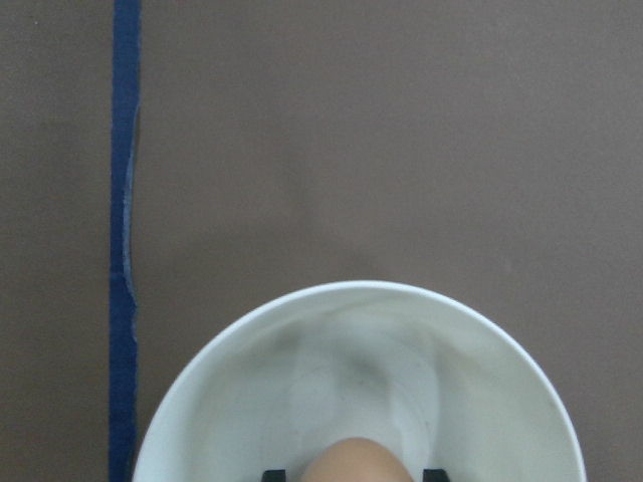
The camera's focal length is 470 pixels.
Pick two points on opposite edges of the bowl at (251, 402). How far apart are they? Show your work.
True span ≈ 11.3 cm
Edge pixels: (175, 381), (549, 381)
Apparent span = 549 − 175 = 374 px
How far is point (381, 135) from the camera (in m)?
0.175
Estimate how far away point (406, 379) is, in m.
0.165
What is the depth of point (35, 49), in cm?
16.9
